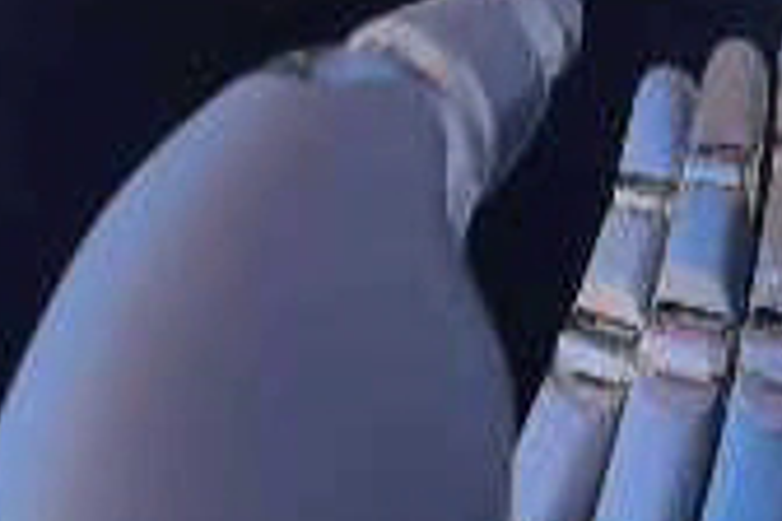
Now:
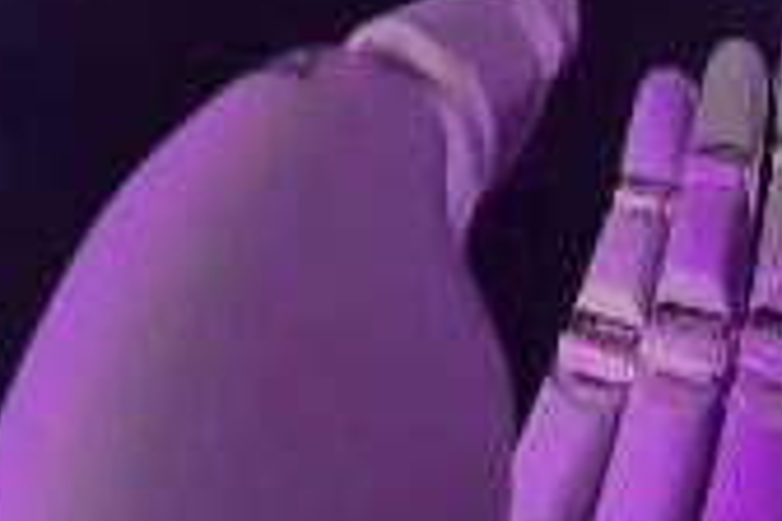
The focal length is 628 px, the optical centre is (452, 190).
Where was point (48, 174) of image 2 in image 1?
[47, 170]
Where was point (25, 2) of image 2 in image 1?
out of view
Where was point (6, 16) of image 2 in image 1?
[5, 12]
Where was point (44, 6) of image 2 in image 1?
[42, 3]
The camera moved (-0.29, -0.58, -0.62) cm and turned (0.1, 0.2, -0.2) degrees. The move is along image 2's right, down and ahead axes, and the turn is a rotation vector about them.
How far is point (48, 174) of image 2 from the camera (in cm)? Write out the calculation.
In image 1: (47, 170)
Lens distortion: too large to triangulate
Depth ~ 101.3 cm
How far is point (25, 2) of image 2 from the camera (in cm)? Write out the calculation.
In image 1: out of view, so can't triangulate
Depth ~ 111.8 cm
